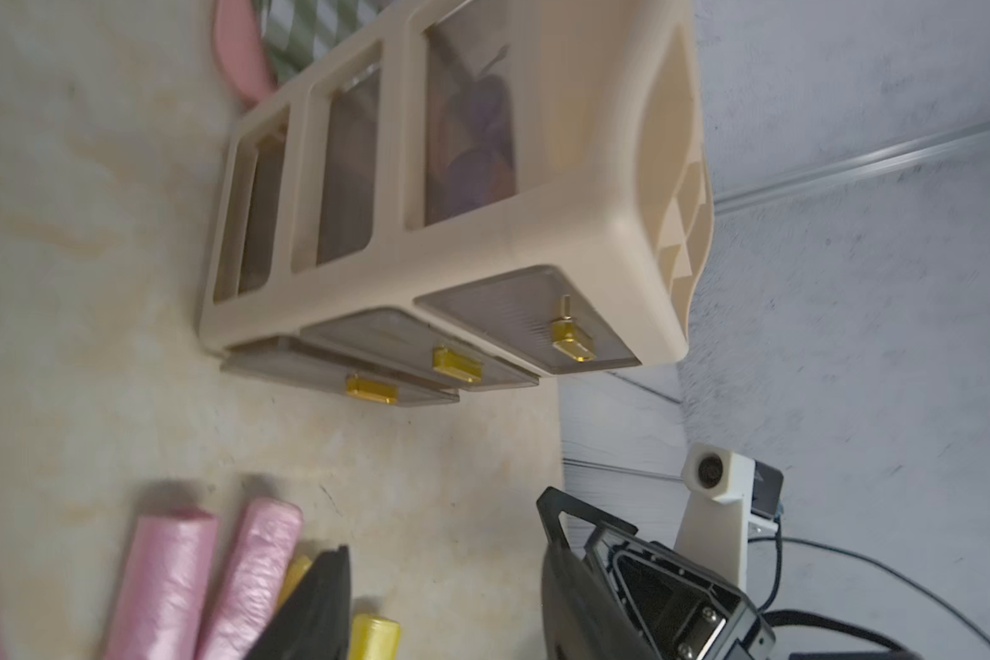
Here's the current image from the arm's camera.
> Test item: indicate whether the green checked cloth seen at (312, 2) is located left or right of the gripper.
Left.
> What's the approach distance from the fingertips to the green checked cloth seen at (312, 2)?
15.7 inches.
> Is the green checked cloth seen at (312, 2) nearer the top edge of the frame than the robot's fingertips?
Yes.
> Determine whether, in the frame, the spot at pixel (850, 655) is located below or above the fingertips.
Below.
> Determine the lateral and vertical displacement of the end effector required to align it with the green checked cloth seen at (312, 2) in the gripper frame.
4.2 inches to the left, then 6.0 inches up.
